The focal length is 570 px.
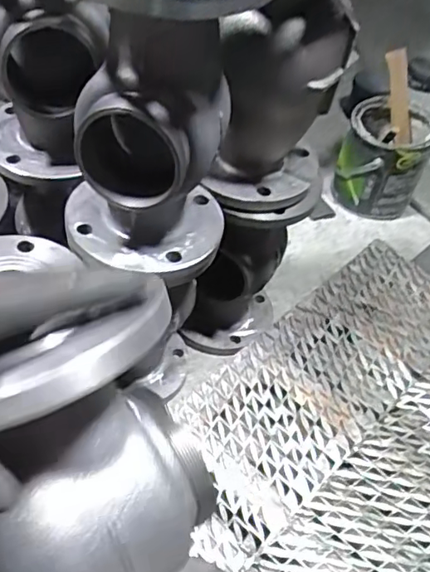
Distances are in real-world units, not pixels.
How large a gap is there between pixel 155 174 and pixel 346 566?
1.485 ft

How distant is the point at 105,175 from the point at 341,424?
373 mm

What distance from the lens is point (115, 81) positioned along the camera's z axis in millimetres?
531

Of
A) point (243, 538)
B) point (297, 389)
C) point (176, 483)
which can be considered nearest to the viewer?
point (176, 483)

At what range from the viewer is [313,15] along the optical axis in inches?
24.81

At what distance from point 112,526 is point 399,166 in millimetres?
1005

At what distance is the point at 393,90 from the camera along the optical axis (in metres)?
1.15

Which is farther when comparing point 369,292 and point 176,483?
point 369,292

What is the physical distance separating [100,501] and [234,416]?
1.125ft

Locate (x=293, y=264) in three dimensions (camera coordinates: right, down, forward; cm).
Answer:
(14.2, -3.4, 110.5)

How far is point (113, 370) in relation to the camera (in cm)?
24.9

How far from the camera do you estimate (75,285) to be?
25.7cm

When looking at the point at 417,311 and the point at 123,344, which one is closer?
the point at 123,344

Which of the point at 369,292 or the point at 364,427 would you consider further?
the point at 369,292

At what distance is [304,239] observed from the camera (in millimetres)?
1143

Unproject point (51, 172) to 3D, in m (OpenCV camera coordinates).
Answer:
(-0.197, -0.133, 0.693)

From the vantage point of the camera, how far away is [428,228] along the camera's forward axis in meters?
1.26

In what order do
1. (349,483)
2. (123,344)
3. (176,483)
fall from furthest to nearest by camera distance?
(349,483) → (176,483) → (123,344)

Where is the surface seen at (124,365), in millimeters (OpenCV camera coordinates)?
(-41, 36, 253)

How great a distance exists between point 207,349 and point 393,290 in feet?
0.91

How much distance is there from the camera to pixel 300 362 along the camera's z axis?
2.253ft

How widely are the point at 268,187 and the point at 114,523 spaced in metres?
0.52

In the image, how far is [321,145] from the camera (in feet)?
5.36
